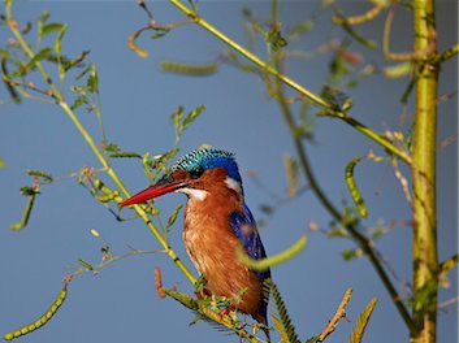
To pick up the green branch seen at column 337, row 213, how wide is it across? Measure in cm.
0.3 centimeters
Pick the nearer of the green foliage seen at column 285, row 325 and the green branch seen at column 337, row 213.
the green branch
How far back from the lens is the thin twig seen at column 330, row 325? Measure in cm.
65.7 centimeters
